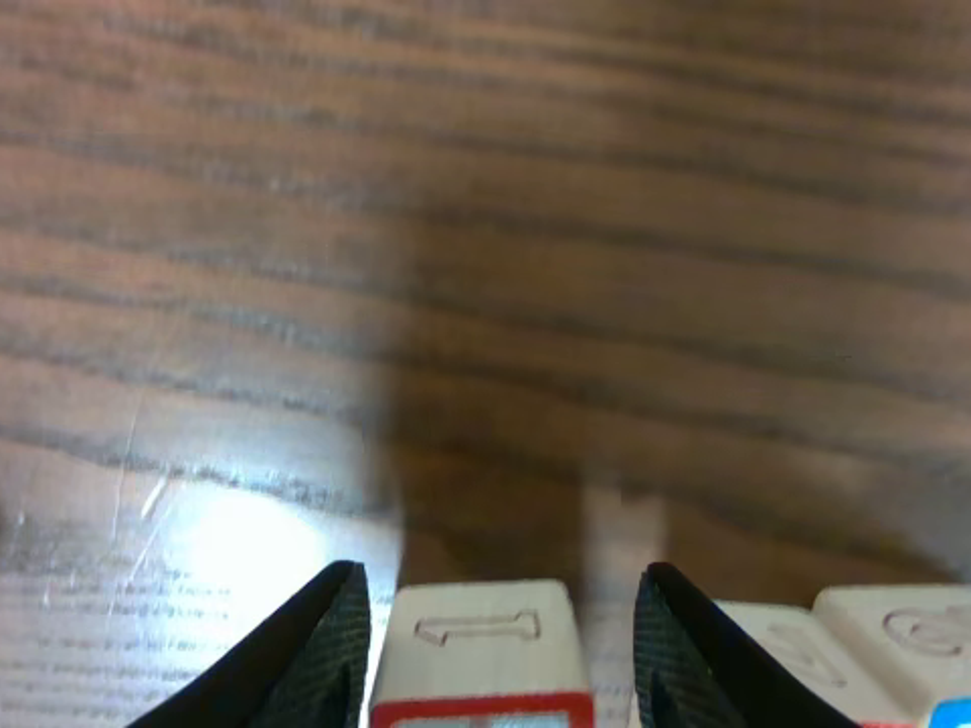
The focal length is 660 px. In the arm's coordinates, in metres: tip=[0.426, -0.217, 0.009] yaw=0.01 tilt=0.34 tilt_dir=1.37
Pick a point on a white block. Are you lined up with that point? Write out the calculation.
White block: at (947, 648)
Going straight down, the gripper lands at: (483, 548)
Gap right in the image: about 0.068 m
Gap up in the image: about -0.009 m
Image right, in the arm's axes = (cos(yaw), sin(yaw)) = (cos(0.01), sin(0.01)) = (1.000, 0.010)
Image up, in the arm's axes = (-sin(yaw), cos(yaw)) = (-0.010, 1.000)
Move = gap right * image right + gap up * image up = 0.068 * (1.000, 0.010) + (-0.009) * (-0.010, 1.000) = (0.068, -0.008) m
Target = tip + move = (0.426, -0.217) + (0.068, -0.008) = (0.494, -0.225) m
Length of the move = sqrt(0.068^2 + (-0.008)^2) = 0.068 m
Lined up (within 0.02 m)? 0.068 >= 0.02, so no
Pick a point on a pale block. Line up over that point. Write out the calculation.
Pale block: at (785, 627)
Going straight down, the gripper lands at: (483, 548)
Gap right in the image: about 0.050 m
Gap up in the image: about -0.011 m
Image right, in the arm's axes = (cos(yaw), sin(yaw)) = (cos(0.01), sin(0.01)) = (1.000, 0.010)
Image up, in the arm's axes = (-sin(yaw), cos(yaw)) = (-0.010, 1.000)
Move = gap right * image right + gap up * image up = 0.050 * (1.000, 0.010) + (-0.011) * (-0.010, 1.000) = (0.050, -0.010) m
Target = tip + move = (0.426, -0.217) + (0.050, -0.010) = (0.476, -0.227) m
Length of the move = sqrt(0.050^2 + (-0.010)^2) = 0.051 m
Already lined up (within 0.02 m)? 0.051 >= 0.02, so no
